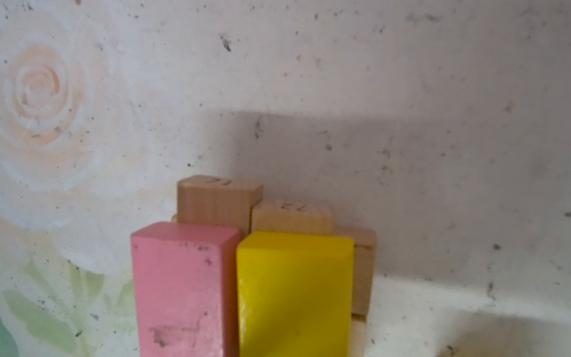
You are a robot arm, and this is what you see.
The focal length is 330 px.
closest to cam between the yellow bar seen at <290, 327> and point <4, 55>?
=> the yellow bar seen at <290, 327>
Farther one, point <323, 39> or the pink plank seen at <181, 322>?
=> point <323, 39>
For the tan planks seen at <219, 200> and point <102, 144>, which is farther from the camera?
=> point <102, 144>
